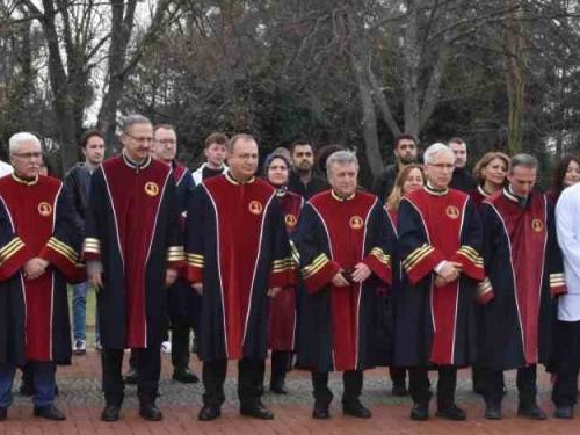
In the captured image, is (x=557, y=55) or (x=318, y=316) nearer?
(x=318, y=316)

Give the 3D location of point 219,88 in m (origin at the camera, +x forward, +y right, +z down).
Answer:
(26.62, -1.25, -2.30)

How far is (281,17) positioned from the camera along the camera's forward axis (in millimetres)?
22977

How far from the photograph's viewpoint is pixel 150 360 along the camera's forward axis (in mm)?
10722

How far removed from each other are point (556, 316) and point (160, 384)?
3.50m

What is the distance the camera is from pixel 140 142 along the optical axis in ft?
35.1

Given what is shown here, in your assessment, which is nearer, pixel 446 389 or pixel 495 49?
pixel 446 389

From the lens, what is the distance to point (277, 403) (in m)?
11.8

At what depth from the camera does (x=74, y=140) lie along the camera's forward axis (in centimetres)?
2633

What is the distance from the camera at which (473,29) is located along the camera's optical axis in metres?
20.3

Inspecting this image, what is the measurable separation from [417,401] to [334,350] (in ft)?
2.36

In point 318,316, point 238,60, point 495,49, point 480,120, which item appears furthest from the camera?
point 480,120

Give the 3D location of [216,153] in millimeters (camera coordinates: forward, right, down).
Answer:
(13067, -647, -559)

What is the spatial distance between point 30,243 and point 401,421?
299 centimetres

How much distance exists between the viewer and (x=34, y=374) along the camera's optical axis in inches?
437

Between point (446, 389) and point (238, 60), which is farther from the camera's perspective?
point (238, 60)

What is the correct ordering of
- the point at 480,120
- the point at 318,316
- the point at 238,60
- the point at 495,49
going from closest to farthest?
1. the point at 318,316
2. the point at 495,49
3. the point at 238,60
4. the point at 480,120

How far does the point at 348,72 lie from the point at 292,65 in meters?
1.82

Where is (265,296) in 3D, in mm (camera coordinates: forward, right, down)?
(10879, -183, 580)

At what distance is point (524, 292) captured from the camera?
37.1 feet

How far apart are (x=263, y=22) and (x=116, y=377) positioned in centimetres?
1479

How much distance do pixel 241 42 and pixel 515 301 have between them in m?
14.1

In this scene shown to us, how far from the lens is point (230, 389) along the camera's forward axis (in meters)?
12.5
